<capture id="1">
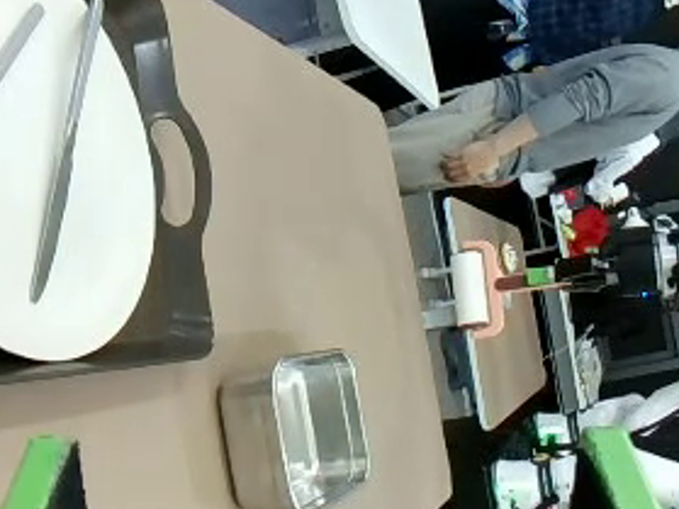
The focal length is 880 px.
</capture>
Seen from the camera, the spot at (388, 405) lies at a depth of 1058mm.
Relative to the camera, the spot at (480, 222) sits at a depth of 2533mm.
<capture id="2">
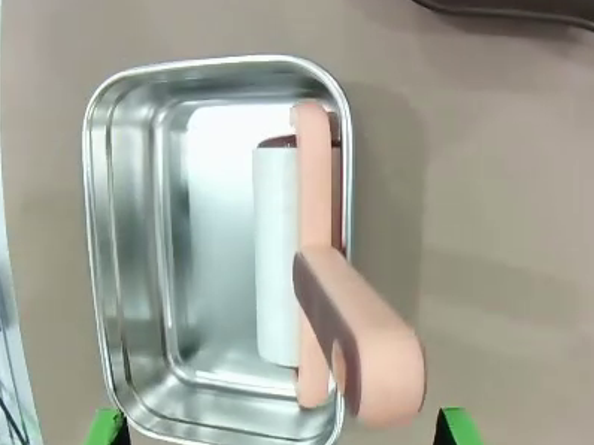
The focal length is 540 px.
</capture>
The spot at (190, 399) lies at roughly 293mm from the camera.
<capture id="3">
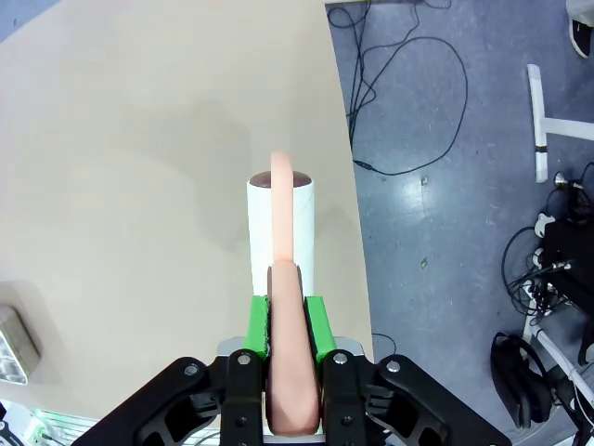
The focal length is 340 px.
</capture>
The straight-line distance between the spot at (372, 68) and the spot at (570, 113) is 934mm.
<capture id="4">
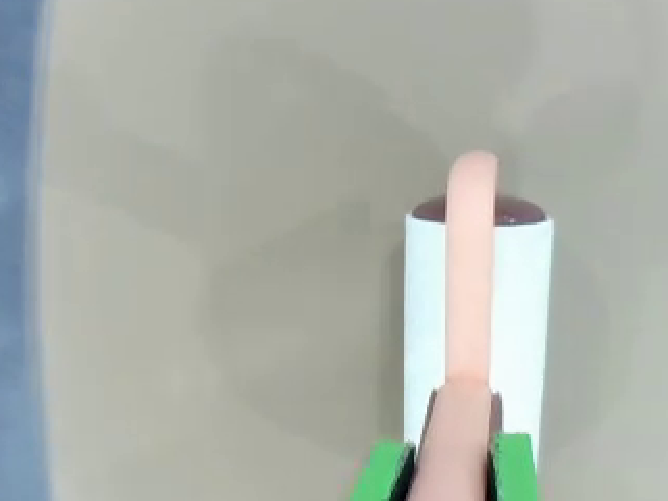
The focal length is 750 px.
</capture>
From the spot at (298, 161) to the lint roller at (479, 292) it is 100mm.
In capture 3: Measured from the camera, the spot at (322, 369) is 109mm away.
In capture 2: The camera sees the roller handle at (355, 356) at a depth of 121mm.
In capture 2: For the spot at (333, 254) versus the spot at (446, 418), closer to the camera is the spot at (446, 418).
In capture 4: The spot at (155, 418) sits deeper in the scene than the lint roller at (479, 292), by 95mm.
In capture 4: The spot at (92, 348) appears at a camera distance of 274mm.
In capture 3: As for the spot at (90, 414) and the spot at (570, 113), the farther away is the spot at (570, 113).
